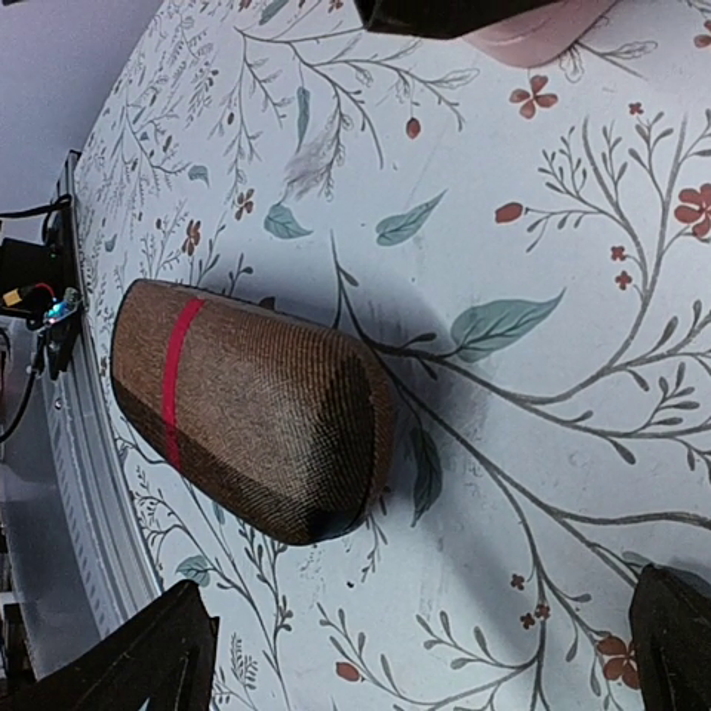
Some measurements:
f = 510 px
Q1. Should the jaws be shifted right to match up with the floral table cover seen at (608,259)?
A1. yes

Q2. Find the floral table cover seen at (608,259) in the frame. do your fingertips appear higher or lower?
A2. The fingertips are lower in the frame.

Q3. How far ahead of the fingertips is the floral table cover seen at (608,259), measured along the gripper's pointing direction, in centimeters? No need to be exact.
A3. Around 5 centimeters forward.

